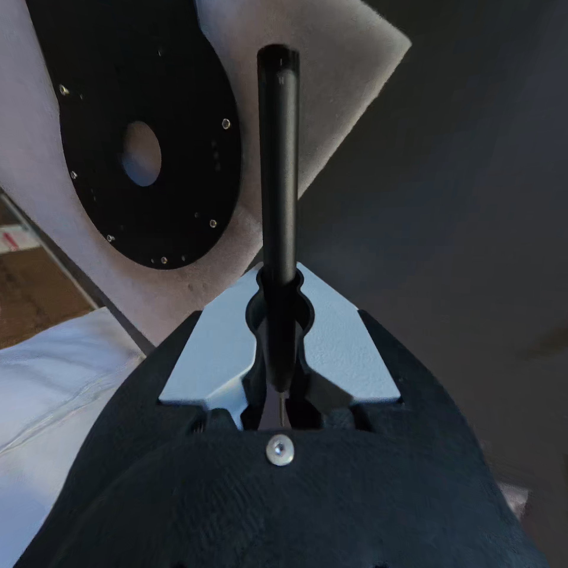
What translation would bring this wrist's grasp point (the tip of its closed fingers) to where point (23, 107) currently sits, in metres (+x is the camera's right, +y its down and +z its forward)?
(-0.217, -0.135, 0.047)

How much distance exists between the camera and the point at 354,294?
14.9cm

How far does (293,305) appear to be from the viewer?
0.397ft

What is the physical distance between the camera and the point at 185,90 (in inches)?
5.43

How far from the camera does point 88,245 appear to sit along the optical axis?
8.93 inches

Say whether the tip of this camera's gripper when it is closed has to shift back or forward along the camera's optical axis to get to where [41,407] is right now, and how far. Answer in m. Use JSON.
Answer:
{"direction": "forward", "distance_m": 0.058}

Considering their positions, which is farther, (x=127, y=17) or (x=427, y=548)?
(x=127, y=17)

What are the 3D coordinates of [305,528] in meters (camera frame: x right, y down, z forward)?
(0.004, 0.041, 0.040)

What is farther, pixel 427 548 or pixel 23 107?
pixel 23 107

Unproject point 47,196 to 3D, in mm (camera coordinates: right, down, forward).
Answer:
(-224, -83, 226)

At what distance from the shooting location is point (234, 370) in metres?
0.071

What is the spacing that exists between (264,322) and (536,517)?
8.26 inches

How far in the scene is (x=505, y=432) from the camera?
14.0 cm

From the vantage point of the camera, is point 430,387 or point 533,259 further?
point 533,259

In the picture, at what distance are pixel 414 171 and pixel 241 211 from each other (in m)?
0.101

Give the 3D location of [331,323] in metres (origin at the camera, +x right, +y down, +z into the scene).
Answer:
(0.018, 0.015, 0.089)

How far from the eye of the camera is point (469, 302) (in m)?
0.127

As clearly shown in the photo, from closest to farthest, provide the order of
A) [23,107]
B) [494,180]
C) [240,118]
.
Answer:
1. [494,180]
2. [240,118]
3. [23,107]

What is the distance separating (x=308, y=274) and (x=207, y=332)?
5.7cm

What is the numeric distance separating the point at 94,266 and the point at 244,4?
0.235 meters

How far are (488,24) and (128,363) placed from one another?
13.92 inches

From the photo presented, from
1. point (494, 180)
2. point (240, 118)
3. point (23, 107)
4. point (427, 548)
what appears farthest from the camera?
point (23, 107)

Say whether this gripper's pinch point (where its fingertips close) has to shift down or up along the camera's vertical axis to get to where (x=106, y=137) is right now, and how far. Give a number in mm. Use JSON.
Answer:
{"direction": "up", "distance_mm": 90}

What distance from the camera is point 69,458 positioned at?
212 millimetres

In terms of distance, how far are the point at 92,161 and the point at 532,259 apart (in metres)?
0.281

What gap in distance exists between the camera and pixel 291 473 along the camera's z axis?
0.047 metres

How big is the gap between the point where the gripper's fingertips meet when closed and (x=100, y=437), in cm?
11.7
